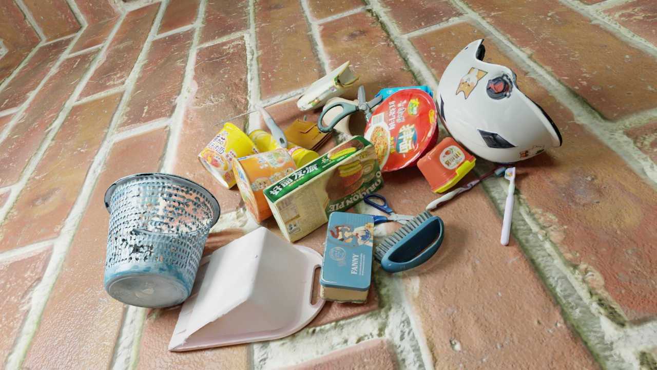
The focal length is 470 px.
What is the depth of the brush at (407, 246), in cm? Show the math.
Opposite edges: (382, 268), (442, 221)
Real span across the view ≈ 13.4 cm
Apparent span = sqrt((442 - 382)^2 + (268 - 221)^2) = 76 px
Depth = focal length * real span / apparent span = 470 * 13.4 / 76 = 82.9 cm
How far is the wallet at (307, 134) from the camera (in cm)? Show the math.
Opposite edges: (292, 123), (322, 146)
Real span across the view ≈ 9.7 cm
Apparent span = sqrt((322 - 292)^2 + (146 - 123)^2) = 38 px
Depth = focal length * real span / apparent span = 470 * 9.7 / 38 = 120.0 cm
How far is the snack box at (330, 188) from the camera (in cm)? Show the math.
Opposite edges: (274, 218), (377, 156)
Real span across the view ≈ 24.5 cm
Apparent span = sqrt((377 - 274)^2 + (218 - 156)^2) = 120 px
Depth = focal length * real span / apparent span = 470 * 24.5 / 120 = 96.0 cm
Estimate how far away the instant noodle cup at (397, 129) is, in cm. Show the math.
Opposite edges: (400, 89), (400, 169)
Real span across the view ≈ 17.2 cm
Apparent span = 169 - 89 = 80 px
Depth = focal length * real span / apparent span = 470 * 17.2 / 80 = 101.0 cm
